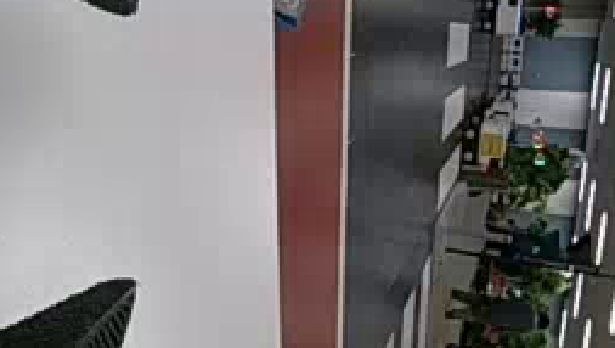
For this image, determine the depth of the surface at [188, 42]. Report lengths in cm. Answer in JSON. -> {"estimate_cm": 32.6}
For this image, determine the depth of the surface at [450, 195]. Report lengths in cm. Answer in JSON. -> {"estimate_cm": 730.3}
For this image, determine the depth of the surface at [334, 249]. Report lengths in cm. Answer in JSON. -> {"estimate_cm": 310.7}
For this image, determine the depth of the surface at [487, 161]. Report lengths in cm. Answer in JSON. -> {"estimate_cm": 847.2}
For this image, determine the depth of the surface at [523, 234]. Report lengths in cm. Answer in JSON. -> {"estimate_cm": 897.7}
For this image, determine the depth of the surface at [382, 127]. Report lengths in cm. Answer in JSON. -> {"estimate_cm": 381.9}
